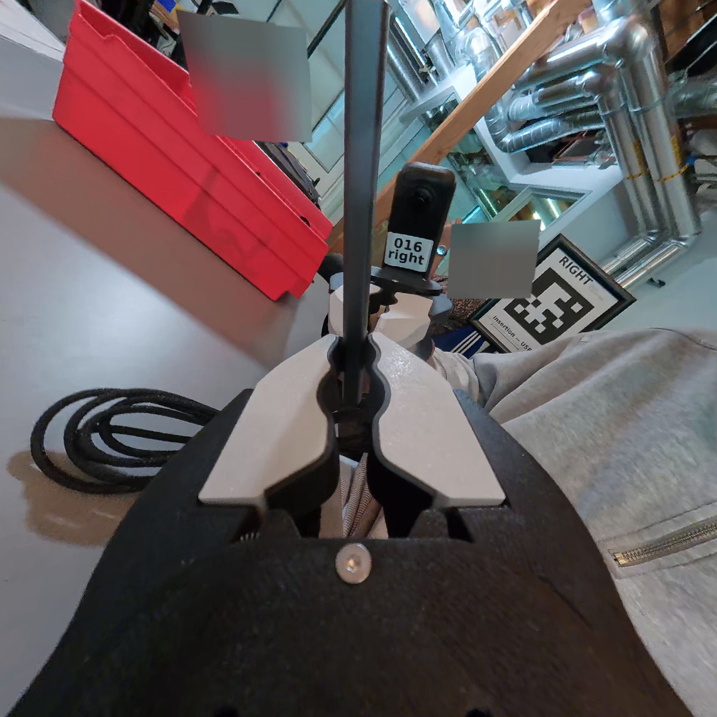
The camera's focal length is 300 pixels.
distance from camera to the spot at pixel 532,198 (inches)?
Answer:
The spot at pixel 532,198 sits about 145.7 in away.
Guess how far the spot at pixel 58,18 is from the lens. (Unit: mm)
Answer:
Around 1943 mm.
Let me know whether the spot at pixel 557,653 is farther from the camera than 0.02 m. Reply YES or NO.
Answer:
YES
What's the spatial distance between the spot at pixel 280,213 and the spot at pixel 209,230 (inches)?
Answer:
That's roughly 3.4 in.
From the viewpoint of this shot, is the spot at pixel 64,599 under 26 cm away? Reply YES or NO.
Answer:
YES
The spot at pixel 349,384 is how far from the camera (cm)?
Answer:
The camera is 13.3 cm from the spot at pixel 349,384.
